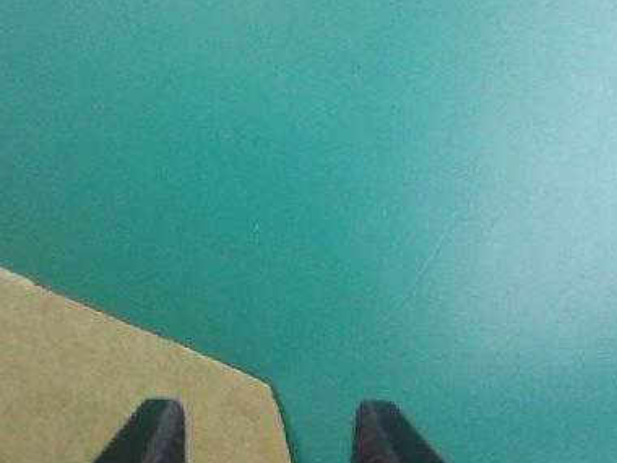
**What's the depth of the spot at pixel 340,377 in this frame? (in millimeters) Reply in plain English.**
In this image, the depth of the spot at pixel 340,377 is roughly 249 mm.

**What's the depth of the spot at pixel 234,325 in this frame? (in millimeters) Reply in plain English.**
In this image, the depth of the spot at pixel 234,325 is roughly 265 mm.

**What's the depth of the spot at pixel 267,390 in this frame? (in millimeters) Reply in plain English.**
In this image, the depth of the spot at pixel 267,390 is roughly 256 mm.

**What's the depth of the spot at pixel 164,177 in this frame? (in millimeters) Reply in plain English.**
In this image, the depth of the spot at pixel 164,177 is roughly 283 mm.

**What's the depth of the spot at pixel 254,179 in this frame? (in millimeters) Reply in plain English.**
In this image, the depth of the spot at pixel 254,179 is roughly 270 mm.

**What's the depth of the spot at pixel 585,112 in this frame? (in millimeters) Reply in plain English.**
In this image, the depth of the spot at pixel 585,112 is roughly 228 mm.

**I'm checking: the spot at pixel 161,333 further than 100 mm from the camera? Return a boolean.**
True

